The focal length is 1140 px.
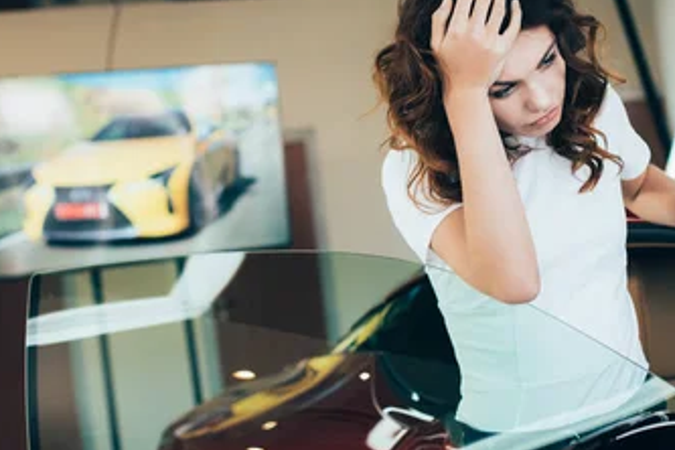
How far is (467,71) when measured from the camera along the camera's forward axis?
109cm

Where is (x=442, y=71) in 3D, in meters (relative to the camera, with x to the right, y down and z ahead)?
(0.11, -0.16, 1.15)

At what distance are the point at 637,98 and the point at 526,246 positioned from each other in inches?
192

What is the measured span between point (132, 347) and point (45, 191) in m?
4.04

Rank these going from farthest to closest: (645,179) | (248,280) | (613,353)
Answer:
1. (645,179)
2. (248,280)
3. (613,353)

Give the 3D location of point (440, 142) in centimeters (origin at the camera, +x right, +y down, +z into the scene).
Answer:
(11, -9, 121)

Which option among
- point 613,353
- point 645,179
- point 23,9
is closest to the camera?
point 613,353

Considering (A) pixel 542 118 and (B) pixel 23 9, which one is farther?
(B) pixel 23 9

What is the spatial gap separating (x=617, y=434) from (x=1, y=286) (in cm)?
457

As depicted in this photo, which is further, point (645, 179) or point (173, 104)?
point (173, 104)

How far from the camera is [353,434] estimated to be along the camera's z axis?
3.68 ft

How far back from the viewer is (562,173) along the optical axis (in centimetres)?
125

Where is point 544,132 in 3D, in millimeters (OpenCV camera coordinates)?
(224, -100, 1222)

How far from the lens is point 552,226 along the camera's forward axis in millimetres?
1196

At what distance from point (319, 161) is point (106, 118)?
40.2 inches

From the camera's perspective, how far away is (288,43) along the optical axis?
5.35m

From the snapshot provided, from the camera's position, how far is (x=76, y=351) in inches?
47.1

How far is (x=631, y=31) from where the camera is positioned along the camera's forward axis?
569cm

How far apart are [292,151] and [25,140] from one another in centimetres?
122

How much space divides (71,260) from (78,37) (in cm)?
100

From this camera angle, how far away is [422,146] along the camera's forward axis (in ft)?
3.96

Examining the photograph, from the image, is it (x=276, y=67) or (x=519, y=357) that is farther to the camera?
(x=276, y=67)

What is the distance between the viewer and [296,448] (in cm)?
113
